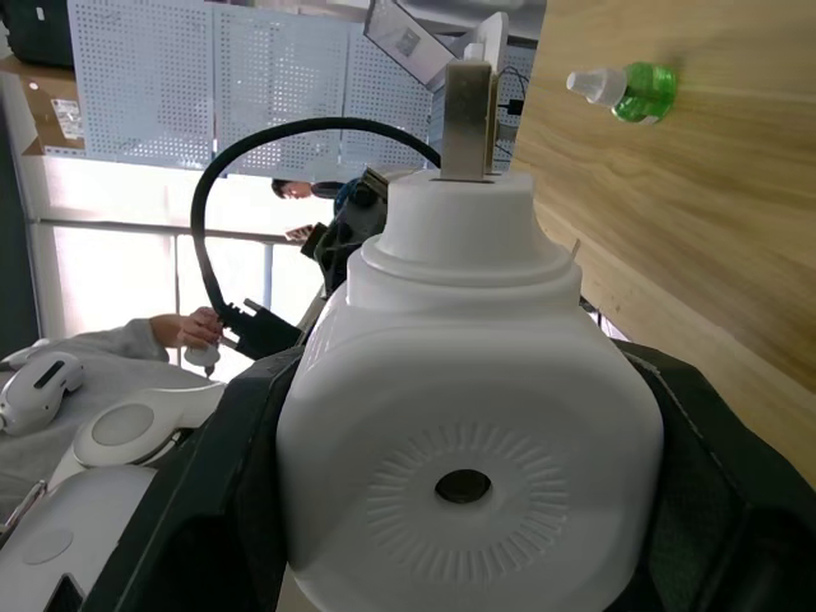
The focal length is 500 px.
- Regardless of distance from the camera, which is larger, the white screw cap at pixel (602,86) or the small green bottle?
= small green bottle
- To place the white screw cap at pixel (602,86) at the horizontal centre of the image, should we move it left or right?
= left
